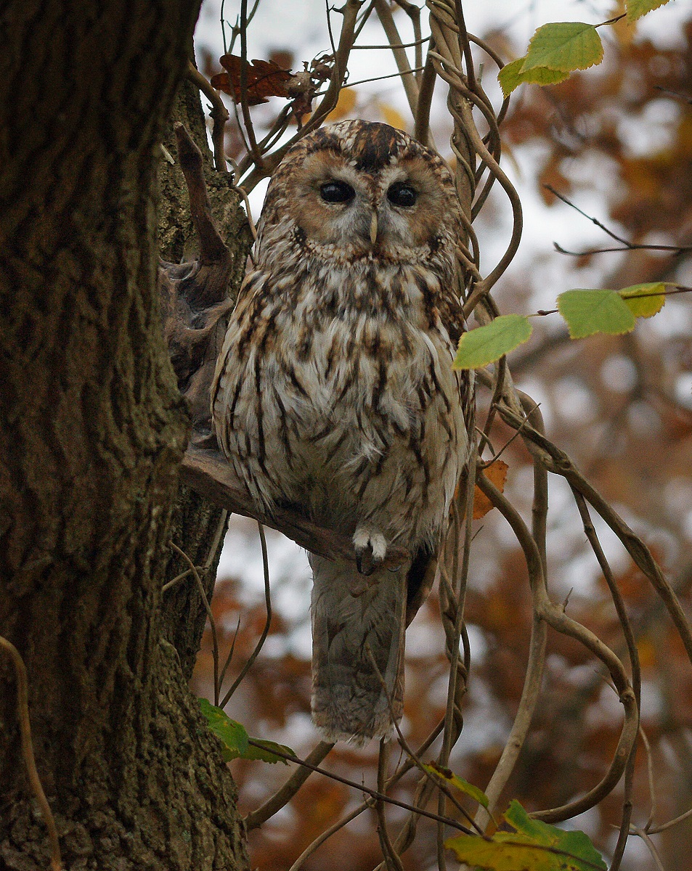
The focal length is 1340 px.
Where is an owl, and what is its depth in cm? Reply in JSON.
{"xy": [351, 391], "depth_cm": 78.1}
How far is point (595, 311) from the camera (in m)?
0.59
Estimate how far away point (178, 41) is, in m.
0.53
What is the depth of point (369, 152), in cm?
80.4
